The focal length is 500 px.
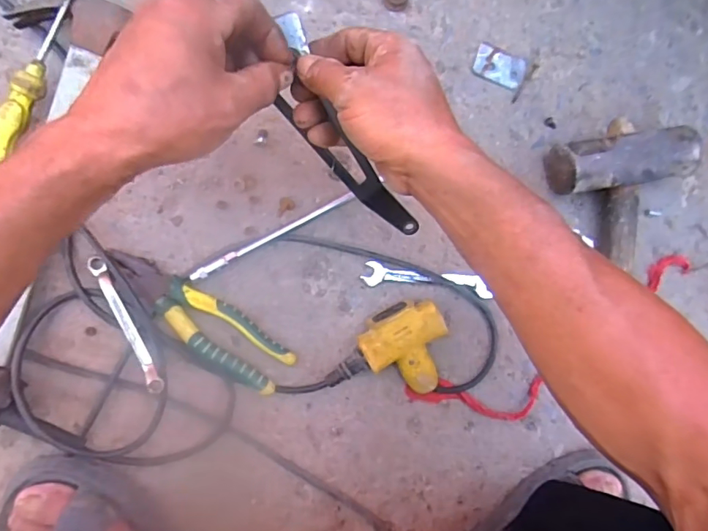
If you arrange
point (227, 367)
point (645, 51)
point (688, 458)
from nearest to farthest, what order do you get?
1. point (688, 458)
2. point (227, 367)
3. point (645, 51)

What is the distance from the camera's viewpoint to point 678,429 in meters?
0.250

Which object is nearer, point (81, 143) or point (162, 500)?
point (81, 143)

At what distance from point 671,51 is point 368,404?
505 mm

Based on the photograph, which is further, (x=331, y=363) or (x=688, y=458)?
(x=331, y=363)

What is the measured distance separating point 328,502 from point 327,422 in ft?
0.278

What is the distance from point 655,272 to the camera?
0.539m

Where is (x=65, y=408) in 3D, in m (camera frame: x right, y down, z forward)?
(-0.274, 0.136, 0.489)

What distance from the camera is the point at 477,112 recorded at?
1.674 feet

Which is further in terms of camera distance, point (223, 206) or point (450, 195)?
point (223, 206)

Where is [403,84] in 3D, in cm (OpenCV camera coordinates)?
(3.0, -10.8, 29.6)

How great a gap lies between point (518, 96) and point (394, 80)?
0.273m

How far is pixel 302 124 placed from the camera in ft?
1.157

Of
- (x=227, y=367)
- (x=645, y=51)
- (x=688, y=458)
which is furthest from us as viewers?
(x=645, y=51)

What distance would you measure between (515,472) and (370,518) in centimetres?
16.3

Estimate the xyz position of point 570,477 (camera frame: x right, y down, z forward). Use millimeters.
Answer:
(226, 221, 512)

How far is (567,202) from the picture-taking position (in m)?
0.532

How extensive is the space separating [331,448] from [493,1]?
19.02 inches

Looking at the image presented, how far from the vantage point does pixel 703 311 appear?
0.553 m

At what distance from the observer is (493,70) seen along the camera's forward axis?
1.660ft

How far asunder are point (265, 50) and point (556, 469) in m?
0.492

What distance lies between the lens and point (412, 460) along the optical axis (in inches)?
20.39

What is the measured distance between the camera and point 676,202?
541mm
